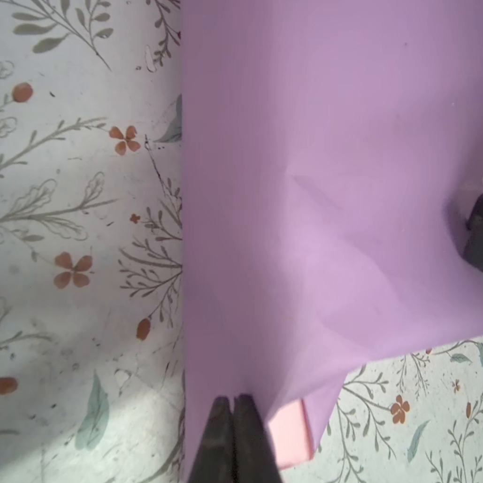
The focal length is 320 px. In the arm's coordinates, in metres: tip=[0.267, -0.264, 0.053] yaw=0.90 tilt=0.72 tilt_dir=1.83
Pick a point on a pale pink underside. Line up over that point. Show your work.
Pale pink underside: pixel (292, 434)
Spot straight below the gripper: (181, 369)
Offset right in the image ≈ 0.064 m
Offset up in the image ≈ -0.041 m
Image right, in the arm's axes = (cos(yaw), sin(yaw)) = (cos(0.90), sin(0.90)) = (0.622, 0.783)
Image up, in the arm's axes = (-sin(yaw), cos(yaw)) = (-0.783, 0.622)
Move = offset right × image right + offset up × image up = 0.064 × (0.622, 0.783) + (-0.041) × (-0.783, 0.622) = (0.072, 0.025) m
New position = tip + move = (0.267, -0.264) + (0.072, 0.025) = (0.339, -0.239) m
Distance to move = √(0.072² + 0.025²) = 0.076 m
Lined up to begin with (within 0.02 m)? 0.076 ≥ 0.02, so no
